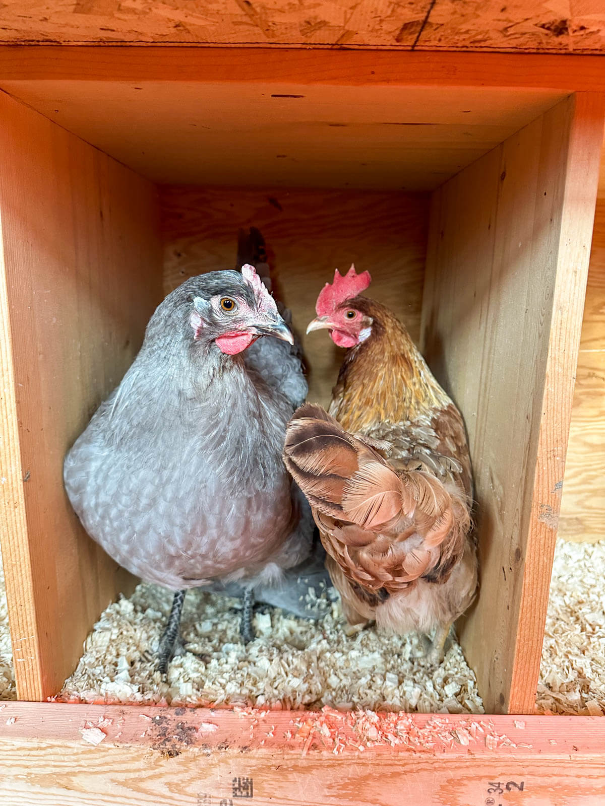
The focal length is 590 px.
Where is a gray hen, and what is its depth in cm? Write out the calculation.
Position in the image: (199, 449)
Endpoints: (164, 668), (225, 272)
Apparent size = √((225 - 164)² + (668 - 272)²) = 401 px
True size ≈ 36.0 cm
Distance from the camera = focal length · true size / apparent size = 590 · 36.0 / 401 = 53.0 cm
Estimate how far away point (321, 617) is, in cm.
69.0
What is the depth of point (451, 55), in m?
0.423
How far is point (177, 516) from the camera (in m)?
0.520
